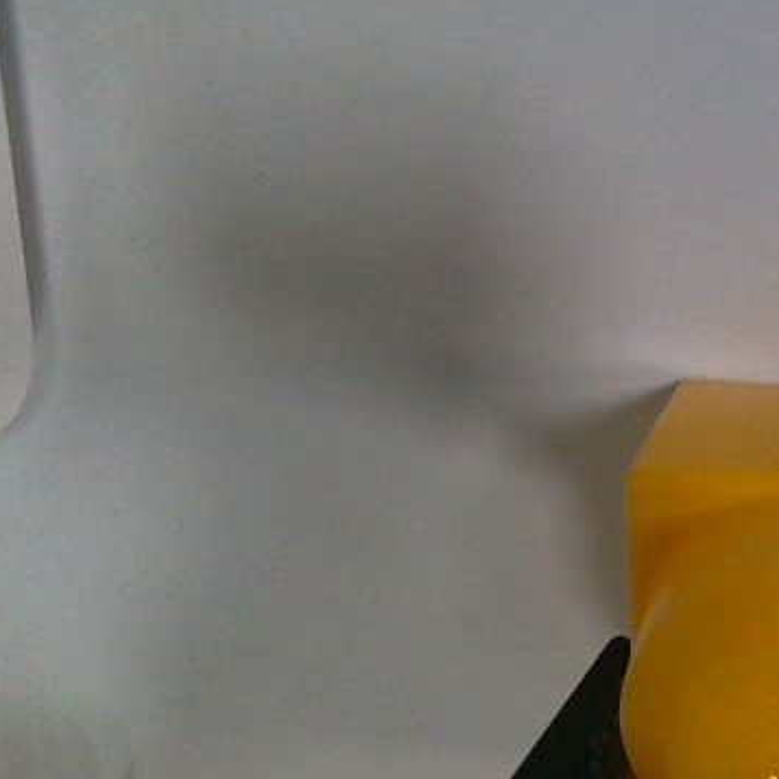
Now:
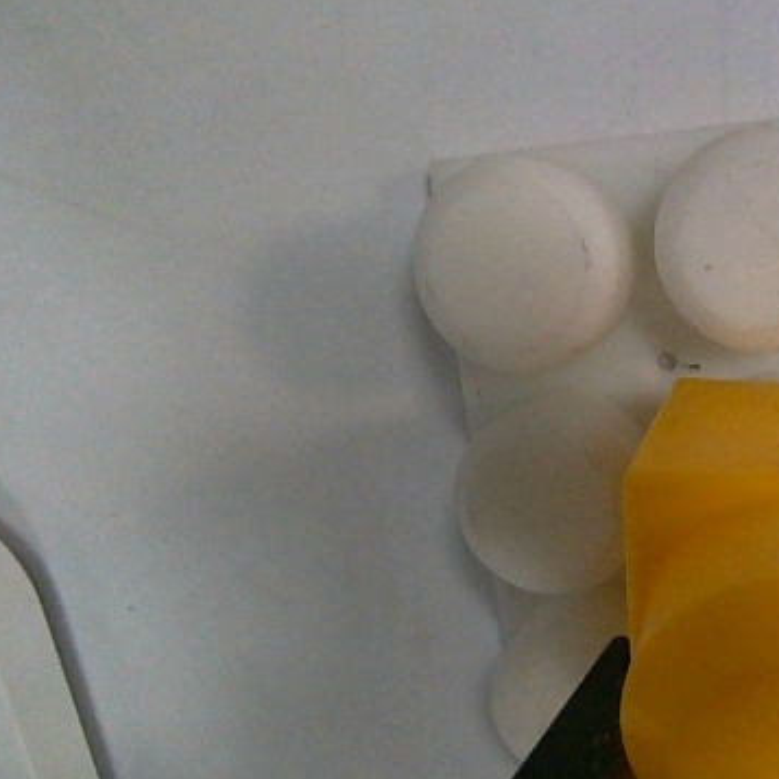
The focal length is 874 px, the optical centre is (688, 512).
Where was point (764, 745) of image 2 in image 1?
moved
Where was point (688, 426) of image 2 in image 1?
moved
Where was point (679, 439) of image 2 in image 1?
moved
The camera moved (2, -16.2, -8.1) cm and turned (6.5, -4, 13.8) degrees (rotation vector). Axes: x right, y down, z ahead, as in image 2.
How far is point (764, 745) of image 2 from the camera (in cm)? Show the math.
Same point in image 1: it moved, so can't triangulate
Depth: about 6.7 cm
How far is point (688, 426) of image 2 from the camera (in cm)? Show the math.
Same point in image 1: it moved, so can't triangulate
Depth: about 9.3 cm
